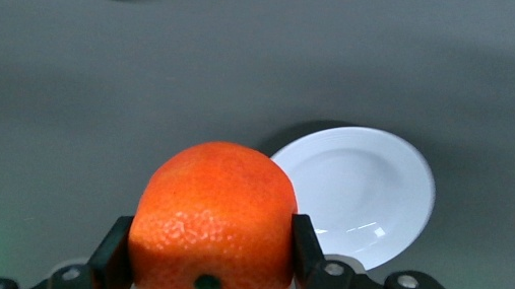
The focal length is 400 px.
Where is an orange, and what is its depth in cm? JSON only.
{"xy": [210, 248], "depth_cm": 12.8}
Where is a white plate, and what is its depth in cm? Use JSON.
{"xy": [364, 186], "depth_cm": 48.8}
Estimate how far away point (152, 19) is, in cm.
41.6
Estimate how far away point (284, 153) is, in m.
0.450
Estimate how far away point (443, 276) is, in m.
0.563
